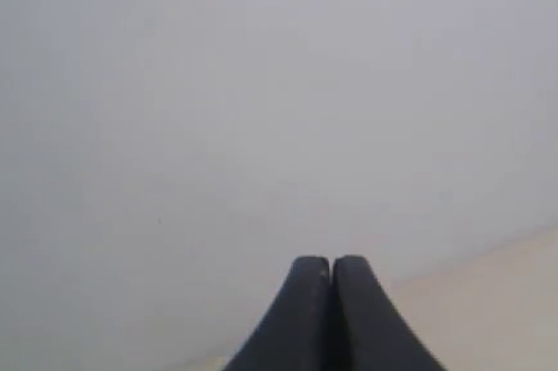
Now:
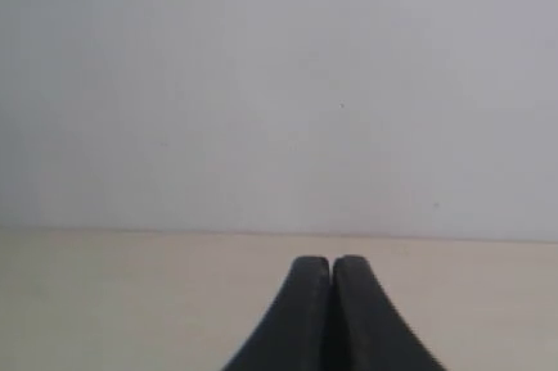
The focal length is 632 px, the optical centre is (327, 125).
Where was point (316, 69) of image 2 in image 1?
[118, 190]
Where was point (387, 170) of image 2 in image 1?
[218, 267]
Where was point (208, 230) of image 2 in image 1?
out of view
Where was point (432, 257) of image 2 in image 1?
hidden
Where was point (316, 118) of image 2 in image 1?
[133, 239]
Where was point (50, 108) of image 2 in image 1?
out of view
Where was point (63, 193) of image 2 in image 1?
out of view
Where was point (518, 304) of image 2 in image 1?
hidden
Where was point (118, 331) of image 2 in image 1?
out of view
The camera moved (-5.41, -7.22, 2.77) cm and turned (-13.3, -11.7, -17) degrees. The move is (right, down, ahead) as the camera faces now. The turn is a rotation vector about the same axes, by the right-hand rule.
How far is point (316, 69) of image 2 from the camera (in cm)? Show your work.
Same point in image 1: (118, 190)
Lens distortion: small
With the camera's turn undone = (118, 190) rotated by (13.3, 11.7, 17) degrees = (263, 1)
Shift in y = 1 - 69 = -68 px
Pixels from centre = 1 - 125 = -124 px
Depth = (focal length · move down - pixels from centre · move ahead) / shift = (632 · (-7.22) - (-124) · 2.77) / (-68) = (-4563.04 - (-343.48)) / (-68) = -4219.56 / (-68) = 62.1 cm
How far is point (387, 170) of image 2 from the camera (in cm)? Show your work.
Same point in image 1: (218, 267)
Lens distortion: small
With the camera's turn undone = (218, 267) rotated by (13.3, 11.7, 17) degrees = (334, 101)
Shift in y = 101 - 170 = -69 px
Pixels from centre = 101 - 125 = -24 px
Depth = (focal length · move down - pixels from centre · move ahead) / shift = (632 · (-7.22) - (-24) · 2.77) / (-69) = (-4563.04 - (-66.48)) / (-69) = -4496.56 / (-69) = 65.2 cm
